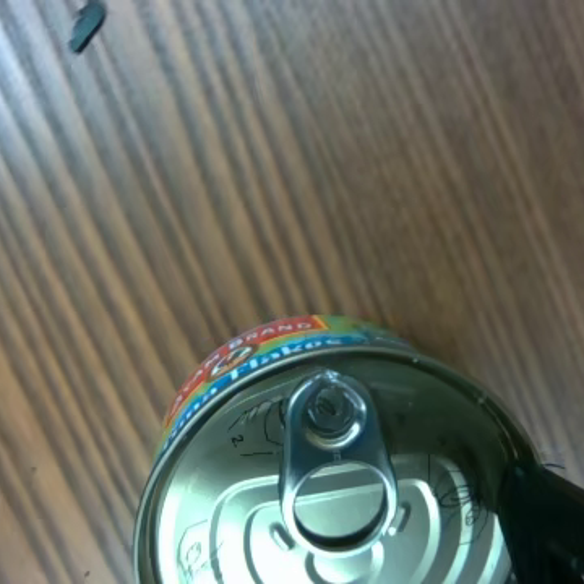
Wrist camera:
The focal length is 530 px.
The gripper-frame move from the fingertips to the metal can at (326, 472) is 14 mm right, 6 mm up and 3 mm back.
